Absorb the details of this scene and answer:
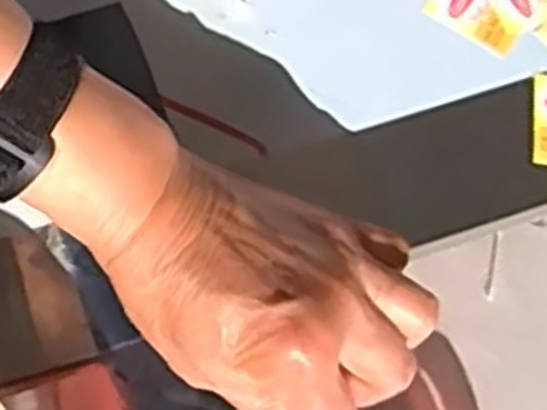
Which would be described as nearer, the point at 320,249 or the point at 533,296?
the point at 320,249

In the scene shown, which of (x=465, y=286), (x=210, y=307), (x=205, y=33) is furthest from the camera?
(x=465, y=286)

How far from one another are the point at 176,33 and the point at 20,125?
0.495 feet

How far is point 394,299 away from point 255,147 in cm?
9.5

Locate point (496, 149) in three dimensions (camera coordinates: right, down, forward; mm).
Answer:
(96, -25, 429)

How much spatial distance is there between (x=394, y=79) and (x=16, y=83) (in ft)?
0.65

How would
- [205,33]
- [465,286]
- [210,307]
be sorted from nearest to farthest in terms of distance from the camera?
[210,307]
[205,33]
[465,286]

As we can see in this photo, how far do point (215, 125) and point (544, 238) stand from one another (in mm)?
599

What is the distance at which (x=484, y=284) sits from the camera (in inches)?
35.98

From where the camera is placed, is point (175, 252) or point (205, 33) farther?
point (205, 33)

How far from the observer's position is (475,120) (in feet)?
1.42

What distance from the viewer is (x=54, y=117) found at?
289 millimetres

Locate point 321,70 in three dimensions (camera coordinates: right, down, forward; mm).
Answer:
(21, -60, 422)

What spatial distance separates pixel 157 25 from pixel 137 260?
5.53 inches

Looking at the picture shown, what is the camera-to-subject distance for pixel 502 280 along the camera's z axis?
3.011ft

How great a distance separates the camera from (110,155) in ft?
1.01

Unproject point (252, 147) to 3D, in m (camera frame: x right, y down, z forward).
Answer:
(-0.009, -0.025, 0.408)

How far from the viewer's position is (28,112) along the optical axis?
0.920 ft

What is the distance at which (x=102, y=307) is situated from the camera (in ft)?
1.21

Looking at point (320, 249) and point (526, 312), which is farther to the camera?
point (526, 312)

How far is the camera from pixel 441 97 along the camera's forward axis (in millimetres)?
431

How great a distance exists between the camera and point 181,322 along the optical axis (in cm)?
32.5

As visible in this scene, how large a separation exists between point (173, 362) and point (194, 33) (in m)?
0.16
